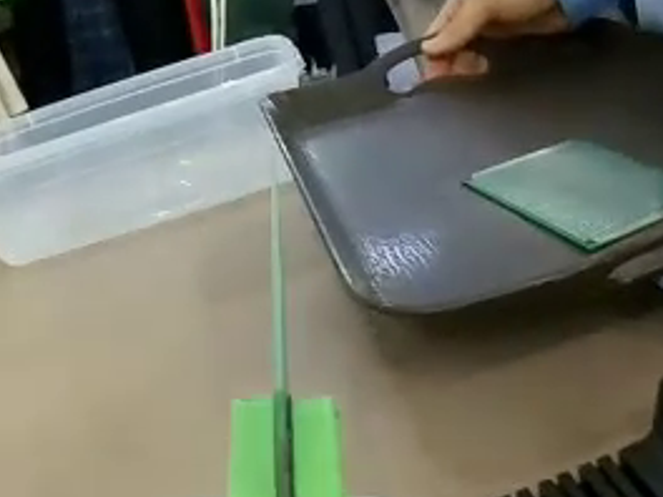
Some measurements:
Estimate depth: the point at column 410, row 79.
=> ~27.4 inches
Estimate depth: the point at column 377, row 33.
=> ~155.5 inches
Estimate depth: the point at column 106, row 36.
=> ~72.7 inches
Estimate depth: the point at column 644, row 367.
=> ~15.5 inches
